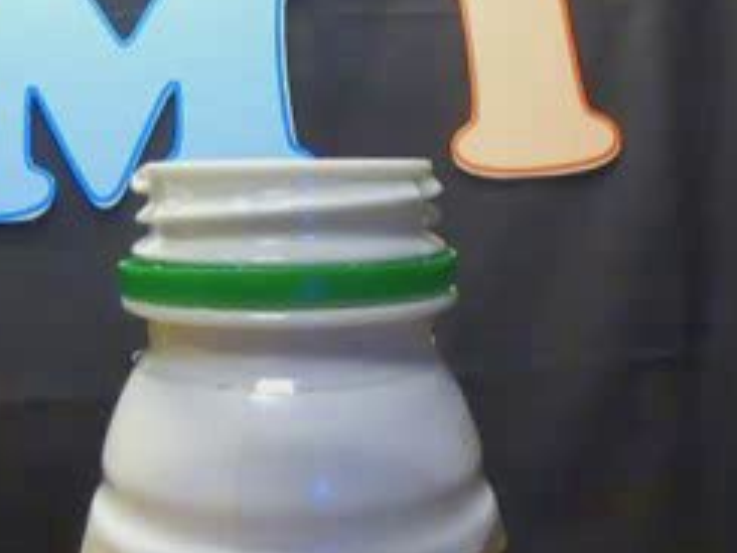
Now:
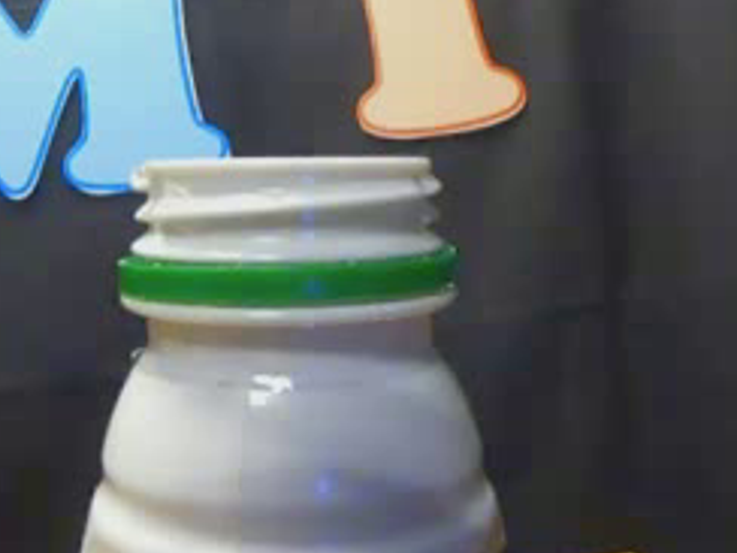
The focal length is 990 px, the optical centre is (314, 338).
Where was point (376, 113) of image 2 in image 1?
[470, 149]
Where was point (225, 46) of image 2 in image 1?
[323, 70]
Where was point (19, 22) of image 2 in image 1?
[119, 29]
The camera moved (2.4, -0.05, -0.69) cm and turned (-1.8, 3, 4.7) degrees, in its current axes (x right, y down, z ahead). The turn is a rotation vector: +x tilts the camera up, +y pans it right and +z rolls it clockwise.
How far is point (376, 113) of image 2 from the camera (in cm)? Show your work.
In image 1: (470, 149)
Lens distortion: too large to triangulate
Estimated depth ≈ 92.0 cm
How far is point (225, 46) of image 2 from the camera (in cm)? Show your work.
In image 1: (323, 70)
Lens distortion: too large to triangulate
Estimated depth ≈ 91.6 cm
